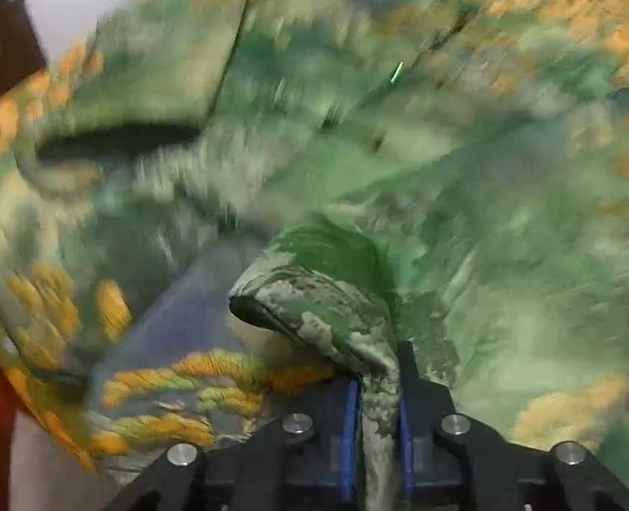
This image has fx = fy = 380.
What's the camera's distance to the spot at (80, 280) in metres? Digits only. 0.17
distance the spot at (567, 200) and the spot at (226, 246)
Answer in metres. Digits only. 0.18
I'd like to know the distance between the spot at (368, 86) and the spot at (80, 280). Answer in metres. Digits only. 0.24
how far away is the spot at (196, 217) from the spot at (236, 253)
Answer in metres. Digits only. 0.03
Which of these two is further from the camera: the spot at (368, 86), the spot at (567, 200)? spot at (368, 86)
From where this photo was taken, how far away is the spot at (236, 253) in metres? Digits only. 0.18
